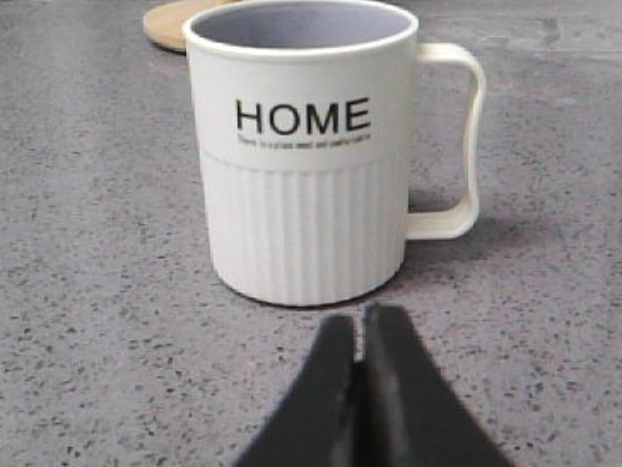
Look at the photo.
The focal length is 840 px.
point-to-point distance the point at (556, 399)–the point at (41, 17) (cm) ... 57.6
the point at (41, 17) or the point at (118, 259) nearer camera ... point at (118, 259)
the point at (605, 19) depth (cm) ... 66.5
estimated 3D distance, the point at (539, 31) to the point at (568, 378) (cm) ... 43.3
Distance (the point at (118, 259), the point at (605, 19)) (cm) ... 48.8
